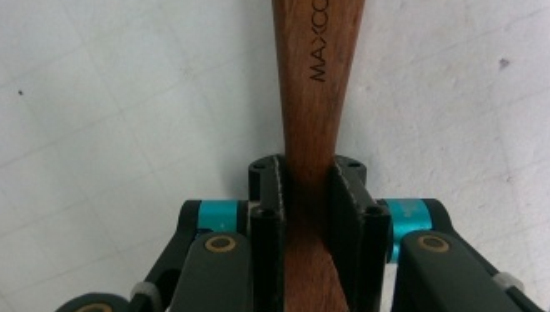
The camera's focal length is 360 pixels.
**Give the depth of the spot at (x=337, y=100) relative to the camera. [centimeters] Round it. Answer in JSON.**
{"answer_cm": 8}

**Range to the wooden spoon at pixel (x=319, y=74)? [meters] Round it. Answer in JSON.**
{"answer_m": 0.08}

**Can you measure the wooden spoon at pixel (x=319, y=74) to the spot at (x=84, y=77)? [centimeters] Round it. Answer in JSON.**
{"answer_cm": 7}

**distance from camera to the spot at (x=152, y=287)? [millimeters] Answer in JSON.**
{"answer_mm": 63}

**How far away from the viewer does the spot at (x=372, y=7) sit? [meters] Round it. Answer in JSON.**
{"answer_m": 0.09}

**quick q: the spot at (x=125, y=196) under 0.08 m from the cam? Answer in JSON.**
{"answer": false}

